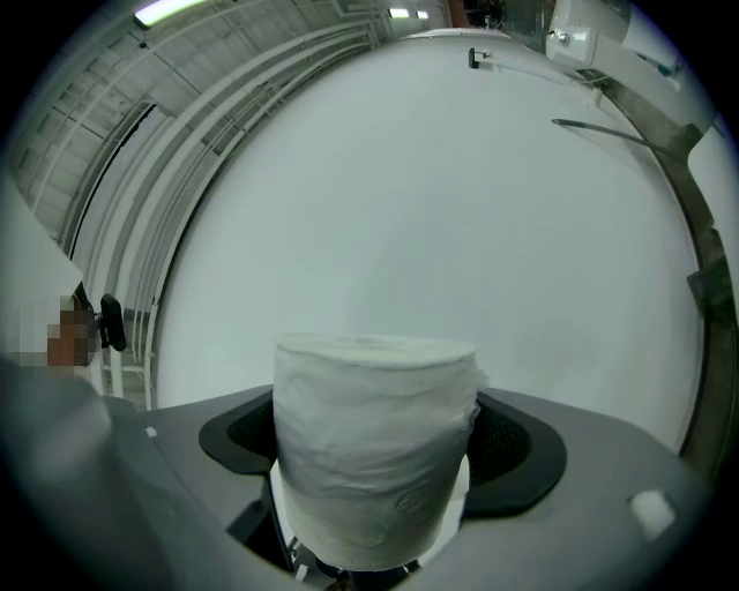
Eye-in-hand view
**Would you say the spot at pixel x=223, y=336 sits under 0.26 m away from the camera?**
No.

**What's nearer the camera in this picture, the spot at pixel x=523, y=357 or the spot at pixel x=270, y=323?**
When the spot at pixel x=523, y=357 and the spot at pixel x=270, y=323 are compared by distance to the camera, the closer is the spot at pixel x=523, y=357.

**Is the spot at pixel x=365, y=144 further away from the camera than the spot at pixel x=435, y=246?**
Yes.

